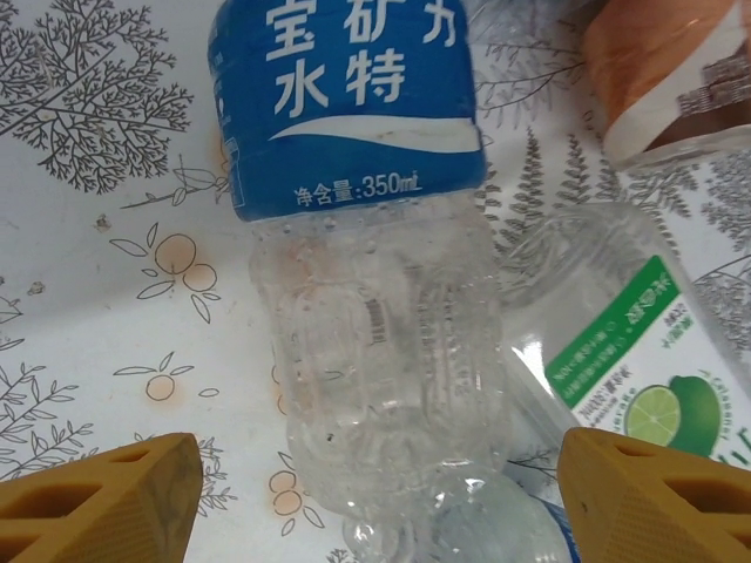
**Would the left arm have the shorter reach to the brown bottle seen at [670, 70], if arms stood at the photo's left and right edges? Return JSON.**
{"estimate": "no"}

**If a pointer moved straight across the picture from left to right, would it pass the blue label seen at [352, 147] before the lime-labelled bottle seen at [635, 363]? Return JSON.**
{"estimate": "yes"}

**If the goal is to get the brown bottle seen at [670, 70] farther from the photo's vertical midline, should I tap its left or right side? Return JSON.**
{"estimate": "left"}

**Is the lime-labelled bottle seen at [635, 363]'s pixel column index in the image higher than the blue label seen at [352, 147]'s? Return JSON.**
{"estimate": "yes"}

